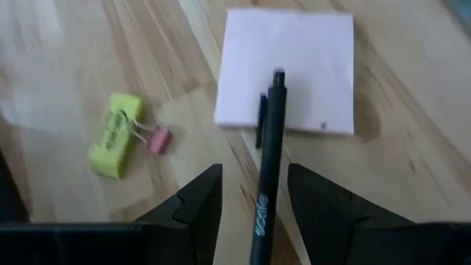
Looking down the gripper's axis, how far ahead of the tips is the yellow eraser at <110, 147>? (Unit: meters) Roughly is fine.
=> approximately 0.03 m
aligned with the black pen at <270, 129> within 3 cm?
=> yep
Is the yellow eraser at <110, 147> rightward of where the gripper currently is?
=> nope
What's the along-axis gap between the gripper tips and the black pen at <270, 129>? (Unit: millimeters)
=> approximately 17 mm
